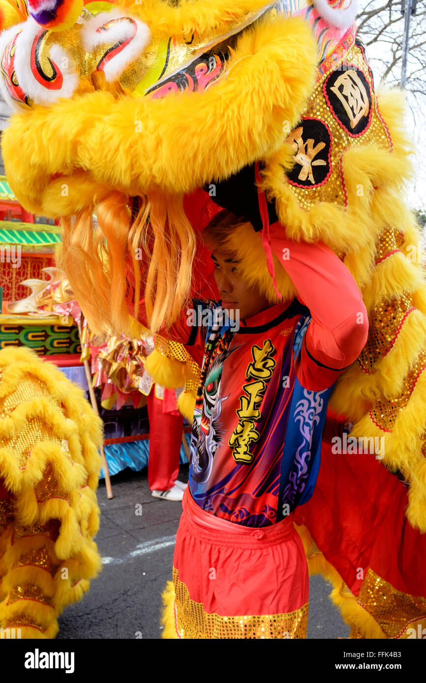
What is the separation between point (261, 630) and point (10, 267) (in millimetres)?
4399

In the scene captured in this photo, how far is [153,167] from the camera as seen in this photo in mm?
1068

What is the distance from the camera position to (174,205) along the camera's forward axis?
4.13 feet

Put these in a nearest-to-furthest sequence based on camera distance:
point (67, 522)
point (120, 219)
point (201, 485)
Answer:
point (120, 219)
point (201, 485)
point (67, 522)

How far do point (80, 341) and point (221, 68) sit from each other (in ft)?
13.3

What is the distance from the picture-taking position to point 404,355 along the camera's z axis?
4.29 ft

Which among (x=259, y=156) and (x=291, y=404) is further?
(x=291, y=404)

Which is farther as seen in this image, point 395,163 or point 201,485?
point 201,485

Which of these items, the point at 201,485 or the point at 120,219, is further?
the point at 201,485

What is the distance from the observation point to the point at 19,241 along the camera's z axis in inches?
193

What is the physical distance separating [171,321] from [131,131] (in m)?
0.50

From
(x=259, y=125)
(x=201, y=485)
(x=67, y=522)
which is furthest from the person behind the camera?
(x=67, y=522)

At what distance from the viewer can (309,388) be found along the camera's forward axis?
138 centimetres

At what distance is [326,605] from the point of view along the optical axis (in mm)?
3031

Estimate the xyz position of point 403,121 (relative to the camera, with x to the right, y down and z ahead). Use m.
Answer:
(0.51, -0.59, 1.42)

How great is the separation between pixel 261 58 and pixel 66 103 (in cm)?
43

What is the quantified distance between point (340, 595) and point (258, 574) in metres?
0.64

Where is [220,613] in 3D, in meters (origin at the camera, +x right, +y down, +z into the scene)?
(0.02, 0.70, 1.38)

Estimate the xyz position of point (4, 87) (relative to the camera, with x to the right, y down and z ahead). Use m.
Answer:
(-0.47, -0.57, 1.19)

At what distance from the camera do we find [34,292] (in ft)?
16.0

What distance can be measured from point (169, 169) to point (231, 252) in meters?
0.39

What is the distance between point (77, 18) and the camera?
1.14m

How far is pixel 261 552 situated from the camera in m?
1.41
